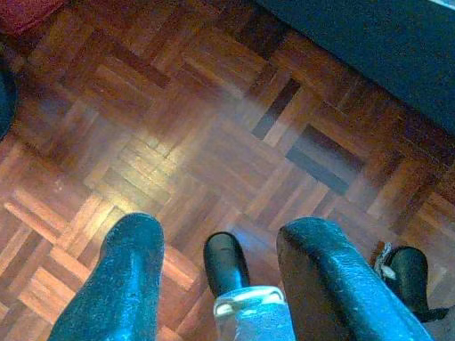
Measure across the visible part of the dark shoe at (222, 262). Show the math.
Real size ≈ 7.2 cm
Edge pixels: (204, 268), (243, 257)
Size in the image = sqrt((243 - 204)^2 + (268 - 257)^2) = 41 px
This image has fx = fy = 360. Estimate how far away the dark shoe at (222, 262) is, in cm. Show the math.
Depth = focal length * real size / size in the image = 360 * 7.2 / 41 = 63.2 cm
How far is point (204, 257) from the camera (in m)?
0.656
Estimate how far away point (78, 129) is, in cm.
67.5
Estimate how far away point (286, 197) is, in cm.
65.6
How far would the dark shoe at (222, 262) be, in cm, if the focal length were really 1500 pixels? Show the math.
Depth = focal length * real size / size in the image = 1500 * 7.2 / 41 = 263.4 cm
